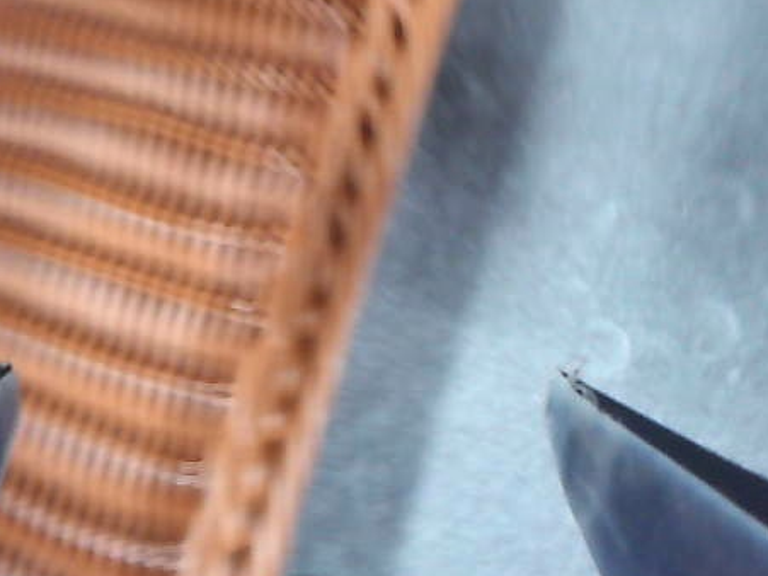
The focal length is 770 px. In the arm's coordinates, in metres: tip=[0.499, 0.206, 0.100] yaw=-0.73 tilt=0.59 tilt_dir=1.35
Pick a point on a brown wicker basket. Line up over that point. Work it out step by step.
Brown wicker basket: pixel (87, 86)
Where the gripper would land: (384, 373)
Error right in the picture ≈ -0.086 m
Error up in the picture ≈ 0.083 m
Picture right, in the arm's axes = (cos(yaw), sin(yaw)) = (cos(-0.73), sin(-0.73)) = (0.745, -0.667)
Picture up, in the arm's axes = (-sin(yaw), cos(yaw)) = (0.667, 0.745)
Move = error right * picture right + error up * picture up = -0.086 * (0.745, -0.667) + 0.083 * (0.667, 0.745) = (-0.009, 0.119) m
Target = tip + move = (0.499, 0.206) + (-0.009, 0.119) = (0.490, 0.325) m
Length of the move = sqrt((-0.009)^2 + 0.119^2) = 0.119 m
Already lined up (within 0.02 m)? 0.119 >= 0.02, so no
